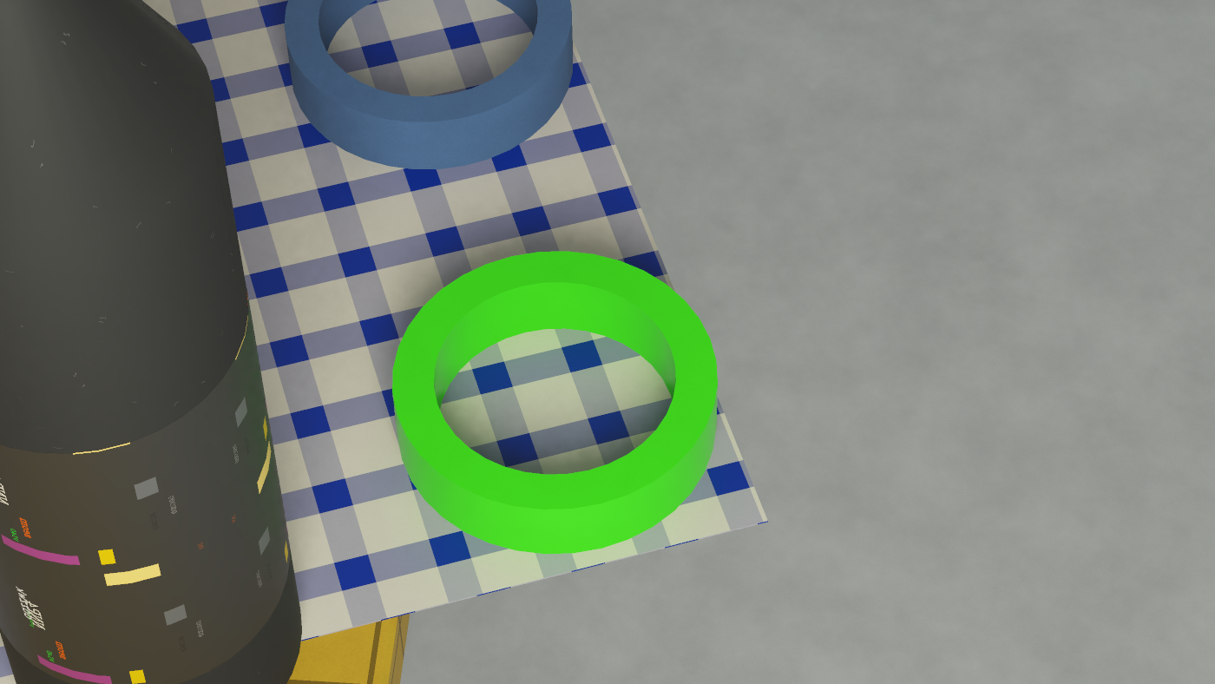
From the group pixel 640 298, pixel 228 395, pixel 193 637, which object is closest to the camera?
pixel 228 395

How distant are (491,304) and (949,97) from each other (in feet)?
4.492

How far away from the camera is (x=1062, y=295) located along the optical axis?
216.0 cm

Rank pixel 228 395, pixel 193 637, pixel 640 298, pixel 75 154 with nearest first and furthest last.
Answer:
pixel 75 154 < pixel 228 395 < pixel 193 637 < pixel 640 298

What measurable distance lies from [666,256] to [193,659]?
1.363m

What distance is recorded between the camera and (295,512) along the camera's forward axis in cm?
93.3

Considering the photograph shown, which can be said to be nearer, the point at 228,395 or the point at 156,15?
the point at 156,15

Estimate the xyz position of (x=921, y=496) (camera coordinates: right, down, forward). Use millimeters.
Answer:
(216, 106, 2052)

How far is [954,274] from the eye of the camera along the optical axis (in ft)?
7.130

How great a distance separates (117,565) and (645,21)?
1.578 metres

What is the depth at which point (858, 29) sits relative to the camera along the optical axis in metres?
2.327

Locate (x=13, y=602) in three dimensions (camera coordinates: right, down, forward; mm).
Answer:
(-165, 72, 827)

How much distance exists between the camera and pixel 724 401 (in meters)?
2.104

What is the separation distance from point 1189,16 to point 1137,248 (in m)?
0.245

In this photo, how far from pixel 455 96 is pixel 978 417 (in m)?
1.136

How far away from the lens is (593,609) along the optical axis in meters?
1.997

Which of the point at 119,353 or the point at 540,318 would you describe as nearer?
the point at 119,353

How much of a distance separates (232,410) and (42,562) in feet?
0.225

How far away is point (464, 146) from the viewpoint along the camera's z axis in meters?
1.014

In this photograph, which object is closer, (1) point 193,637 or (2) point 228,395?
(2) point 228,395

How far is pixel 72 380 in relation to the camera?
28.86 inches

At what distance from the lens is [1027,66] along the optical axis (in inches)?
90.59

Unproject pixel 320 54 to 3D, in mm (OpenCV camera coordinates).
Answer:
(-98, -99, 1022)
